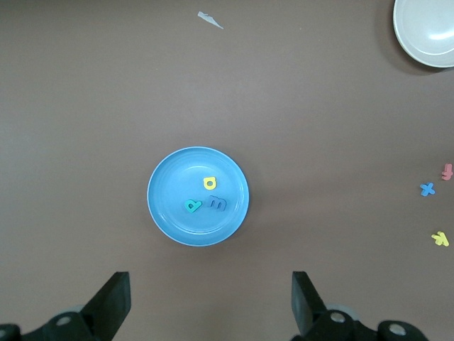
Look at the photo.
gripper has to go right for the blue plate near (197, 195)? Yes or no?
No

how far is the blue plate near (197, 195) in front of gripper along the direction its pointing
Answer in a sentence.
Moving straight along its axis, the tool tip reaches the level of the blue plate near (197, 195) after 38.8 centimetres.

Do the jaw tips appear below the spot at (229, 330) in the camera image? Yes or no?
No.

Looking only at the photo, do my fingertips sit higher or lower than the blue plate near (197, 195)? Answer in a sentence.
The fingertips are lower in the photo.

